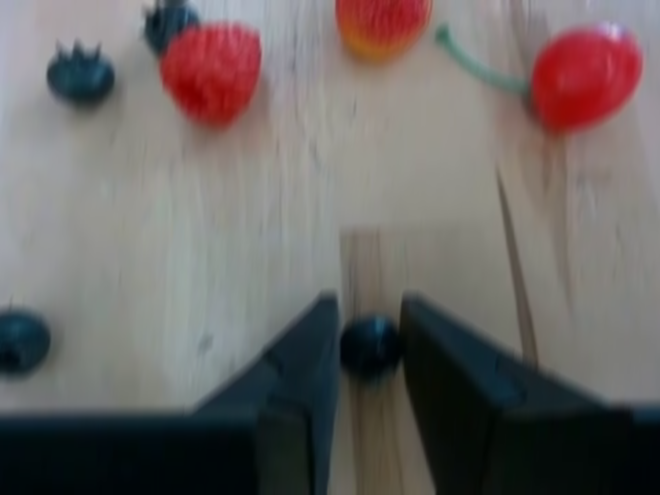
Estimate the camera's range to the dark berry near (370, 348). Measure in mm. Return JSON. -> {"estimate_mm": 100}
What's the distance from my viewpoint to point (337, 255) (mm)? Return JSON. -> {"estimate_mm": 114}
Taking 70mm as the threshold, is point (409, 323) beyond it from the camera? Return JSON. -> {"estimate": true}
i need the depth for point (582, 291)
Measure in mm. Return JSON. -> {"estimate_mm": 114}
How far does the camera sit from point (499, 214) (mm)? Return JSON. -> {"estimate_mm": 118}
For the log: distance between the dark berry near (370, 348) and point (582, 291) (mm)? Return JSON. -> {"estimate_mm": 59}
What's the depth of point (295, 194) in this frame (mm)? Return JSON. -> {"estimate_mm": 117}
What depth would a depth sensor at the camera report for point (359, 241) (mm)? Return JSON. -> {"estimate_mm": 115}
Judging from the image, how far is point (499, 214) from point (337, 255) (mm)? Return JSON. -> {"estimate_mm": 44}
